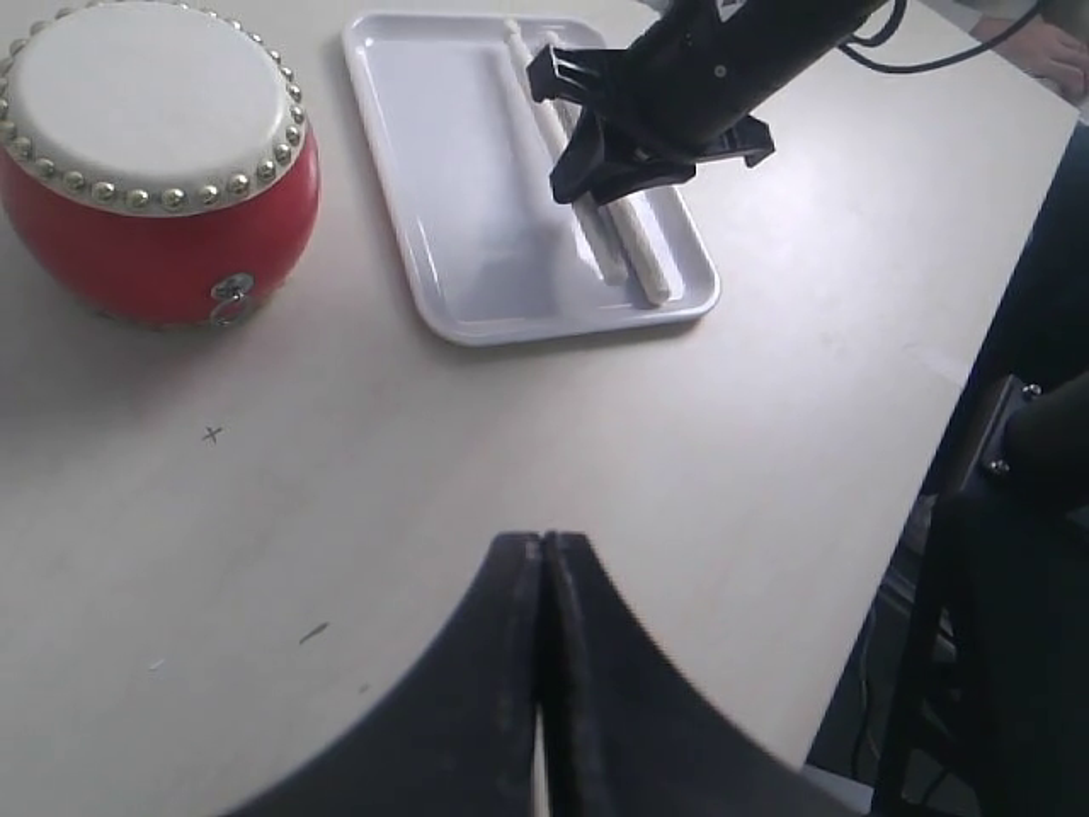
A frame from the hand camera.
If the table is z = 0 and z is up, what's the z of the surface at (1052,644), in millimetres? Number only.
0
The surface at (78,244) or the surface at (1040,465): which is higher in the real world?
surface at (78,244)
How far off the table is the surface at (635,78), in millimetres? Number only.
117
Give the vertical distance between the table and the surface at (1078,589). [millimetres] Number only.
15
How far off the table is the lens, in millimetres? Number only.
388
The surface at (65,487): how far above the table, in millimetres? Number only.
0
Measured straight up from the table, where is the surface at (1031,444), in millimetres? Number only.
47
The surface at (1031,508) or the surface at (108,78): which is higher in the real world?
surface at (108,78)
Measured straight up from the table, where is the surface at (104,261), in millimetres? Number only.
67
